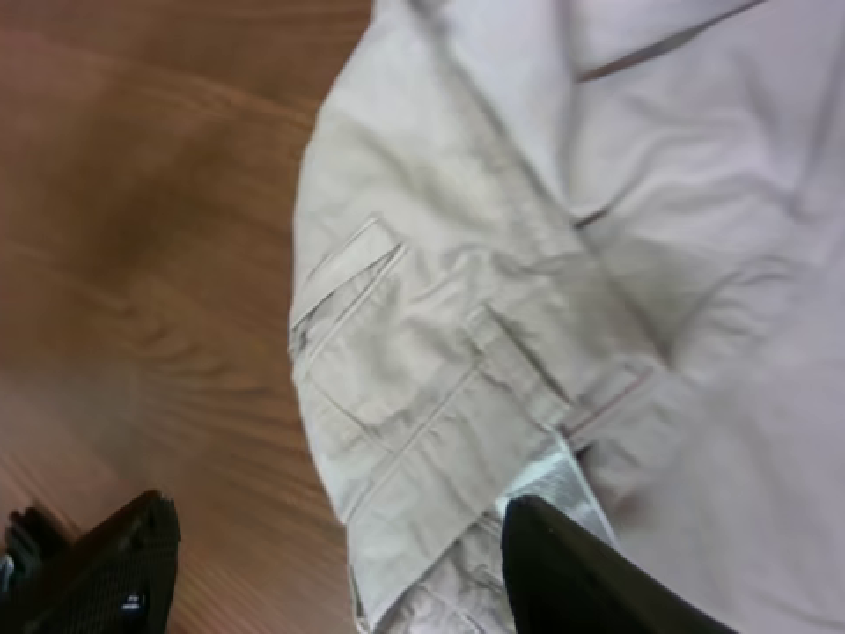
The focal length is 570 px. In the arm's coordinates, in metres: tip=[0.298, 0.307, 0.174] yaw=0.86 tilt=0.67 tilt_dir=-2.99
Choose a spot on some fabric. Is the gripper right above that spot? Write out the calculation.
Fabric: pixel (602, 247)
Where the gripper would land: (555, 393)
Gap right in the picture ≈ 0.020 m
Gap up in the picture ≈ 0.063 m
Picture right, in the arm's axes = (cos(yaw), sin(yaw)) = (cos(0.86), sin(0.86)) = (0.652, 0.758)
Picture up, in the arm's axes = (-sin(yaw), cos(yaw)) = (-0.758, 0.652)
Move = gap right × picture right + gap up × picture up = 0.020 × (0.652, 0.758) + 0.063 × (-0.758, 0.652) = (-0.035, 0.056) m
Goal = tip + move = (0.298, 0.307) + (-0.035, 0.056) = (0.263, 0.363) m
Length of the move = √((-0.035)² + 0.056²) = 0.066 m
Lined up (within 0.02 m)? 0.066 ≥ 0.02, so no
